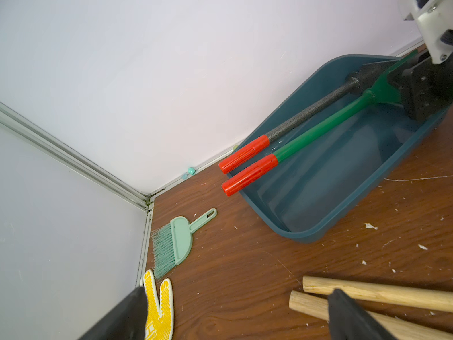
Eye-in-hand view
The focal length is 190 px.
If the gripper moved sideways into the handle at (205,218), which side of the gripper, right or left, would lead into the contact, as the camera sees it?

left

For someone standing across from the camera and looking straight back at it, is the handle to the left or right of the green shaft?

right

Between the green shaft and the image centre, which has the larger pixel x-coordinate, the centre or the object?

the object

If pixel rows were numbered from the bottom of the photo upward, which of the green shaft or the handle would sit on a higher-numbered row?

the green shaft

